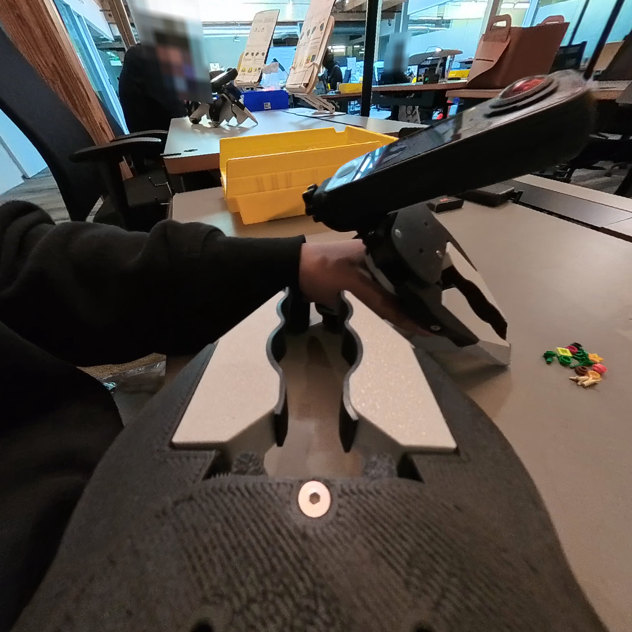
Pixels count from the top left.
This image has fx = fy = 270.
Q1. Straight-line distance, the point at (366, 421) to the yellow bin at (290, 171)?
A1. Estimated: 43.6 cm.

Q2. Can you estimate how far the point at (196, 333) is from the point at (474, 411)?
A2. They're about 21.2 cm apart.

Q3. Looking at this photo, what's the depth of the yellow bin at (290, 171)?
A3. The depth is 41.7 cm.

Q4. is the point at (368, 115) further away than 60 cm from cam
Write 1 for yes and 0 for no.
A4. 1

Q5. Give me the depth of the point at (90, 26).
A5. Maybe 479.5 cm.

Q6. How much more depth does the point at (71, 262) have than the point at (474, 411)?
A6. Looks like 12.8 cm.

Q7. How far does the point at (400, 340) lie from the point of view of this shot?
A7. Maybe 9.6 cm.

